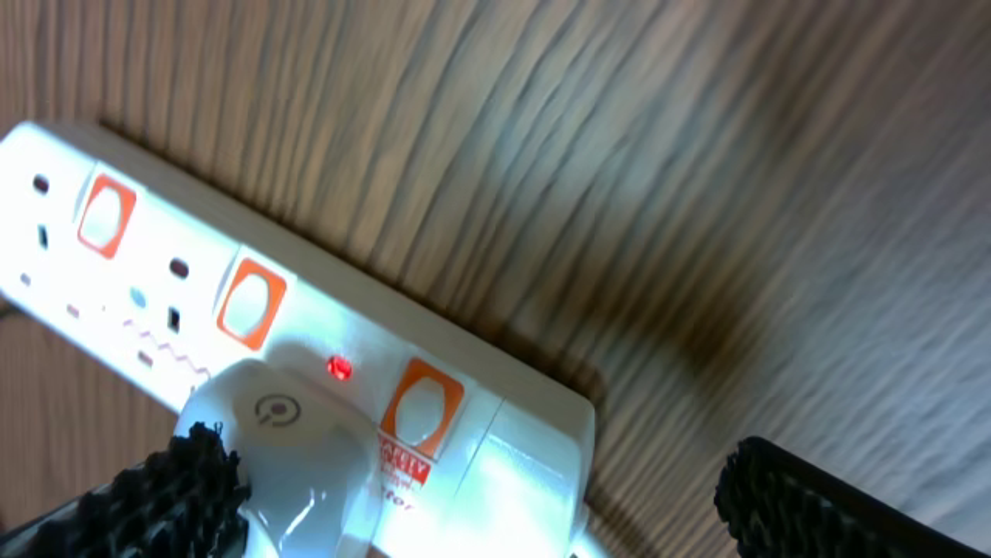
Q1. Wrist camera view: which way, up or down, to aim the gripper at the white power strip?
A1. up

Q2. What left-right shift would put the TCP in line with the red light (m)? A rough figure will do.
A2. left: 0.04

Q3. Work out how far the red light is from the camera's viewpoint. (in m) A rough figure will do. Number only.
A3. 0.13

